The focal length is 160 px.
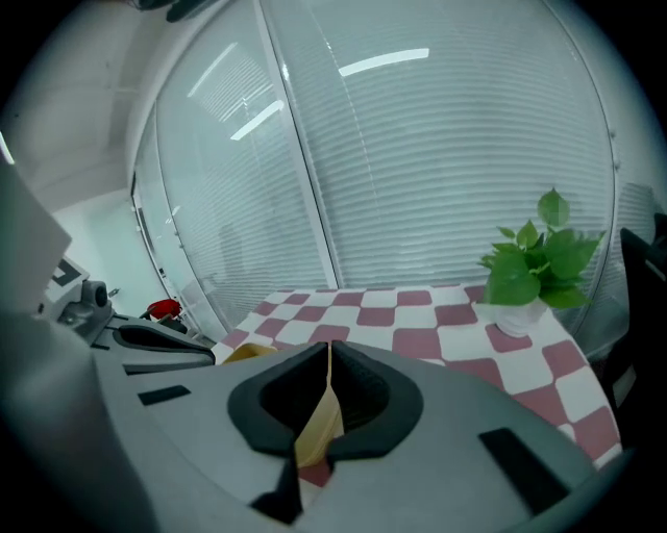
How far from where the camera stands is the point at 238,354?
10.27 inches

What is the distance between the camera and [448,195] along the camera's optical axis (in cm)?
31.2

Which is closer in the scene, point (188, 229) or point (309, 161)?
point (309, 161)

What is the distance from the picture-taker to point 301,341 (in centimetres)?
31.6

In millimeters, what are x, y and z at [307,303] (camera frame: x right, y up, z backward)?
(-75, -122, -462)

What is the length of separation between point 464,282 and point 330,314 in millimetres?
363

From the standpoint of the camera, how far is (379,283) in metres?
0.464

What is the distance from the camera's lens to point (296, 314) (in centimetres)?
41.8

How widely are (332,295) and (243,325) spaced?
289mm

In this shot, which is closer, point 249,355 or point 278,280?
point 249,355

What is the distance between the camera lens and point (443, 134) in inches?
10.26

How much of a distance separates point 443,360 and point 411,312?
0.429 feet

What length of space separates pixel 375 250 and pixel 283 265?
34.4 cm

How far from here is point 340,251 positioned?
48.0cm

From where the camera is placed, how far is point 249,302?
77.8 centimetres

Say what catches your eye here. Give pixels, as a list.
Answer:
- plant (536,262)

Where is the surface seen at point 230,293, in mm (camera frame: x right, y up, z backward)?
(-595, -177, -819)

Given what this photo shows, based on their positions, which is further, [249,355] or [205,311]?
[205,311]
